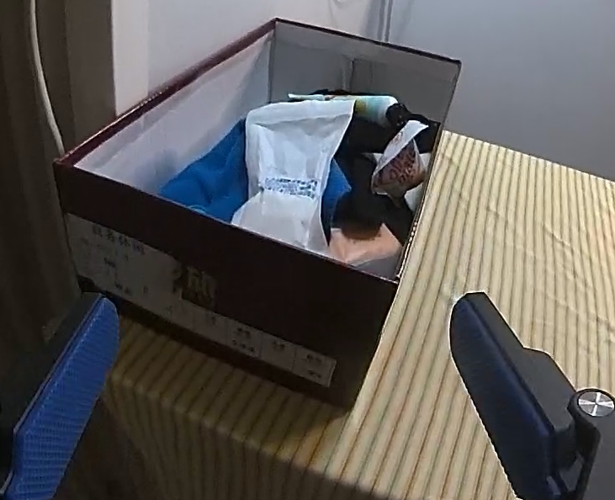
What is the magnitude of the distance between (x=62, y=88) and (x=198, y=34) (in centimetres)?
12.0

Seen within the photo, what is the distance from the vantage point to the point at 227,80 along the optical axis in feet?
1.377

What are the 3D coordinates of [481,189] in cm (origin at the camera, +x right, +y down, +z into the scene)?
(17.1, -5.5, 48.5)

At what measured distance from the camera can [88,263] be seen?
285 millimetres

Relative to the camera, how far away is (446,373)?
326 mm

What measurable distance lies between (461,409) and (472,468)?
0.135 feet

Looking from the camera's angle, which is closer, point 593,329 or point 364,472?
point 364,472

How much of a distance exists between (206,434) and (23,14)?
0.278 metres

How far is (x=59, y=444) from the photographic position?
0.273 ft

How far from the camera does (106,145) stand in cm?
28.6

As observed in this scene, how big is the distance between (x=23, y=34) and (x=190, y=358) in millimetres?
230

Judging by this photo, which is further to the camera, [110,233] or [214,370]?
[214,370]

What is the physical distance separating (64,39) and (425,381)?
314mm

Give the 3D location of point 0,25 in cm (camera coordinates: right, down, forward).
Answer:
(-20.4, -14.1, 27.3)

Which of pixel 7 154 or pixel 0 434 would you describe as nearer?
pixel 0 434

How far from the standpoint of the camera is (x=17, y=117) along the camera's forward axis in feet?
1.039

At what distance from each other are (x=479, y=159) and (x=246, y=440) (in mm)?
393

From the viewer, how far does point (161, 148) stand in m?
0.350

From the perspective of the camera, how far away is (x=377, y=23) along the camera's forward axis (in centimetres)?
81.5

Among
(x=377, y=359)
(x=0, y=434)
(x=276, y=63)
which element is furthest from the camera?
(x=276, y=63)

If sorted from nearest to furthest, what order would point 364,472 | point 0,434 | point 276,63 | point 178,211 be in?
point 0,434 → point 178,211 → point 364,472 → point 276,63

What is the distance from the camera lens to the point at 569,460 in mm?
73

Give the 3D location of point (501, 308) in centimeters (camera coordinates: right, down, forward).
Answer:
(14.5, 4.8, 36.9)
